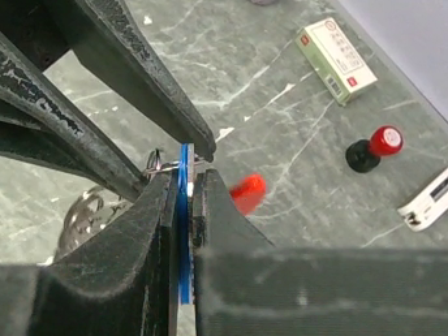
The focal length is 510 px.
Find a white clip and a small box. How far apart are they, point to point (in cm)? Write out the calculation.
White clip: pixel (439, 196), depth ≈ 65.4 cm
Small box: pixel (343, 70), depth ≈ 68.0 cm
Offset in the image plane ≈ 20.1 cm
Depth offset = 68.0 − 65.4 = 2.6 cm
Total distance = √(offset in the image plane² + depth offset²) = √(20.1² + 2.6²) = 20.3 cm
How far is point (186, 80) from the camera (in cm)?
64.5
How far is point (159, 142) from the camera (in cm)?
59.8
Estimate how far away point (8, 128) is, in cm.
18.0
